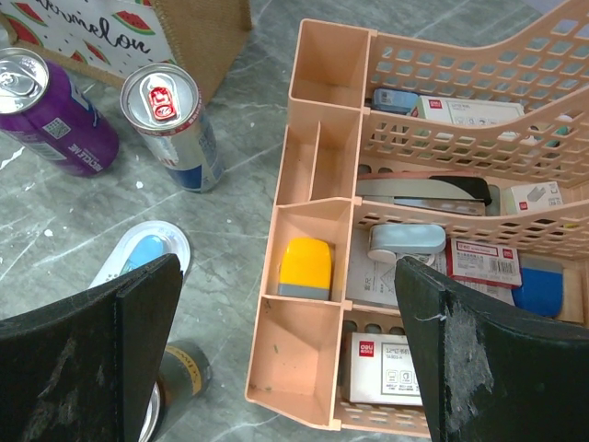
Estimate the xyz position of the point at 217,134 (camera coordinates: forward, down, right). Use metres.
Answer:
(0.382, -0.088, -0.089)

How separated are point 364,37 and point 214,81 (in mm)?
159

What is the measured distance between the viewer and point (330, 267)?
1.017ft

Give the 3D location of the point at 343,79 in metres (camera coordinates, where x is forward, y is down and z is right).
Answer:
(0.394, -0.151, 0.046)

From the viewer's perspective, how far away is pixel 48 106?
0.26 metres

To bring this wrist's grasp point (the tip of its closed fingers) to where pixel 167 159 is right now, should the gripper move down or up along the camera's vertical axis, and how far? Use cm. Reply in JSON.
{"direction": "up", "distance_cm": 6.2}

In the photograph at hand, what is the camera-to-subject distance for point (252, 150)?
0.38m

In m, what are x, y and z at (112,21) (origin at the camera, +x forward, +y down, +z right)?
(0.283, -0.155, -0.149)

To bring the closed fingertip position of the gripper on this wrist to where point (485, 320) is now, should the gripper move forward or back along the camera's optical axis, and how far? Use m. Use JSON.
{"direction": "back", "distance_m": 0.069}

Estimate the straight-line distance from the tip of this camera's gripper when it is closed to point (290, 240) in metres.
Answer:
0.18

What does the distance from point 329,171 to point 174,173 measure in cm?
15.1

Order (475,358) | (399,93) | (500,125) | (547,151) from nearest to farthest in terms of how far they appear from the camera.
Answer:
1. (475,358)
2. (500,125)
3. (547,151)
4. (399,93)

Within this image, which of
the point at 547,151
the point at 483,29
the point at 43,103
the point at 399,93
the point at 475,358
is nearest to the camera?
the point at 475,358

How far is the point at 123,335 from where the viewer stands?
3.85 inches

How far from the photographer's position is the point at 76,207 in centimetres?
35.2

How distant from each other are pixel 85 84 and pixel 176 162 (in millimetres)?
194

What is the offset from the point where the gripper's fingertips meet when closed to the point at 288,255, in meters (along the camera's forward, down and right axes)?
(0.159, 0.015, -0.008)

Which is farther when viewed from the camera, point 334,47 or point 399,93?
point 399,93

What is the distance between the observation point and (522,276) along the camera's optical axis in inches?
13.53

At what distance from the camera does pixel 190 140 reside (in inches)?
10.29

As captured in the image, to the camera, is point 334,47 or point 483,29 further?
point 483,29

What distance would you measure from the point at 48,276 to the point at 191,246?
13.4 cm

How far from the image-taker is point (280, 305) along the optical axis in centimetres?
33.7

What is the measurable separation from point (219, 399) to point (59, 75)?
0.29 m

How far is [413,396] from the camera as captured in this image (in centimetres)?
29.5

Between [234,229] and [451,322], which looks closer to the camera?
[451,322]

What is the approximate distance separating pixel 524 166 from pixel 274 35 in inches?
12.03
